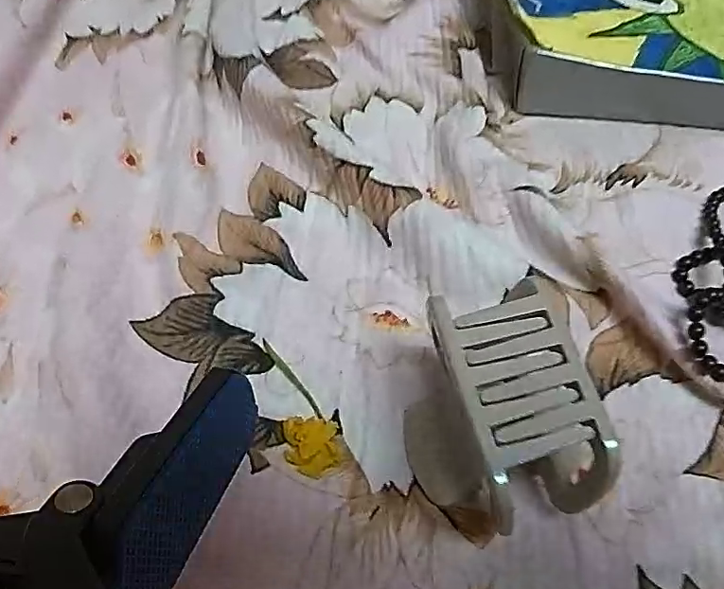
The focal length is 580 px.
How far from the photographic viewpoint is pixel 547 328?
0.13 meters

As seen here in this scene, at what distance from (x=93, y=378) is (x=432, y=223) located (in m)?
0.12

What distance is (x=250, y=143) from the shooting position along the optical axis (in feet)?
0.76

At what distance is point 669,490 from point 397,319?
99mm

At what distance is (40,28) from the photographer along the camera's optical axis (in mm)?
261

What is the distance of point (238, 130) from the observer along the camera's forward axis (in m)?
0.23

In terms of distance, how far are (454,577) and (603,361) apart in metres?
0.08

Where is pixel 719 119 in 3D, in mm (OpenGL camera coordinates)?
(169, 81, -231)

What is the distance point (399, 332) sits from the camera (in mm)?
183

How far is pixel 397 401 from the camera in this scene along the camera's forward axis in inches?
6.72

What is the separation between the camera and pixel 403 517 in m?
0.15

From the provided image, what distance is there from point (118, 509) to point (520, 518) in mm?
110

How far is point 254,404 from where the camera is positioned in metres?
0.12

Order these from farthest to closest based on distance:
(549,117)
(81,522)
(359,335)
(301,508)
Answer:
(549,117) > (359,335) > (301,508) > (81,522)

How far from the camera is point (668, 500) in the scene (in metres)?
0.14

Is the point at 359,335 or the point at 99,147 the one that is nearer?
the point at 359,335

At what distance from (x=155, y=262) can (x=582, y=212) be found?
159 millimetres

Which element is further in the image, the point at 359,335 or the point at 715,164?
the point at 715,164

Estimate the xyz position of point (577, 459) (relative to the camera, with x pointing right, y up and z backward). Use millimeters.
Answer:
(51, -42, -133)

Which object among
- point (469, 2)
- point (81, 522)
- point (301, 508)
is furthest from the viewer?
point (469, 2)

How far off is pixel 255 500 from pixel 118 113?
176 millimetres

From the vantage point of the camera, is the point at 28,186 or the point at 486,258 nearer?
the point at 486,258

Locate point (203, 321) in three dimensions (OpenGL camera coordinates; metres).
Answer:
(-0.051, -0.010, -0.183)
